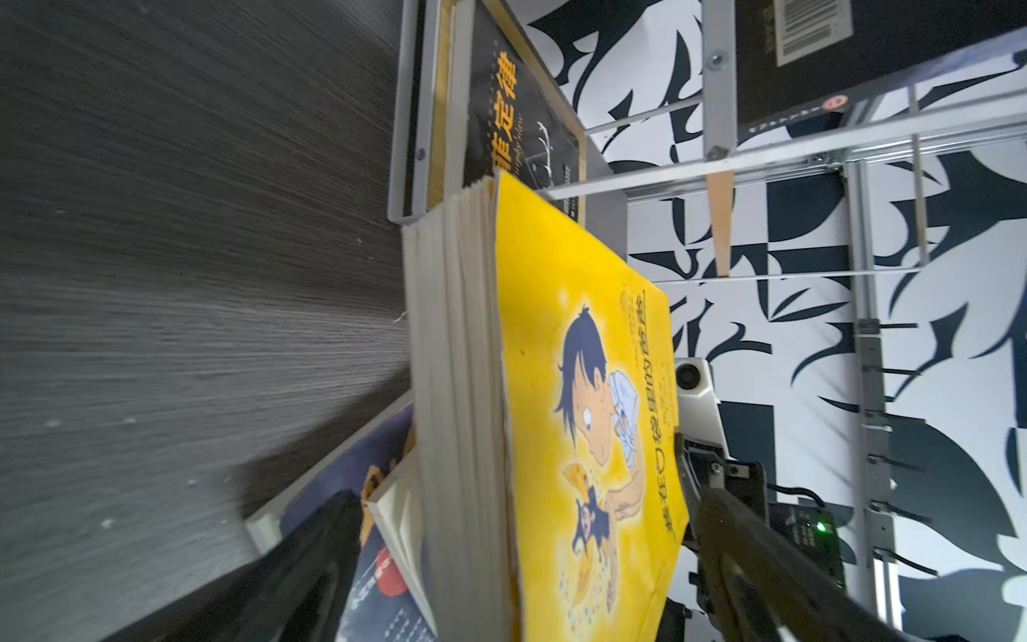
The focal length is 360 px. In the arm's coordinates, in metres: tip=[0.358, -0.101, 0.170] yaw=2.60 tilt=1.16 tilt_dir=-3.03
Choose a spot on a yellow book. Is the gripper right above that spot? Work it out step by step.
Yellow book: at (543, 364)
Where the gripper would land: (523, 514)
Offset right in the picture ~ 0.006 m
Offset up in the picture ~ 0.036 m
Picture right, in the arm's axes = (cos(yaw), sin(yaw)) = (cos(2.60), sin(2.60)) = (-0.857, 0.516)
Picture up, in the arm's axes = (-sin(yaw), cos(yaw)) = (-0.516, -0.857)
Move = offset right * picture right + offset up * picture up = 0.006 * (-0.857, 0.516) + 0.036 * (-0.516, -0.857) = (-0.024, -0.028) m
New position = tip + move = (0.358, -0.101) + (-0.024, -0.028) = (0.334, -0.129) m
Distance to move = sqrt((-0.024)**2 + (-0.028)**2) = 0.037 m
Lined up (within 0.02 m)? 0.037 >= 0.02, so no
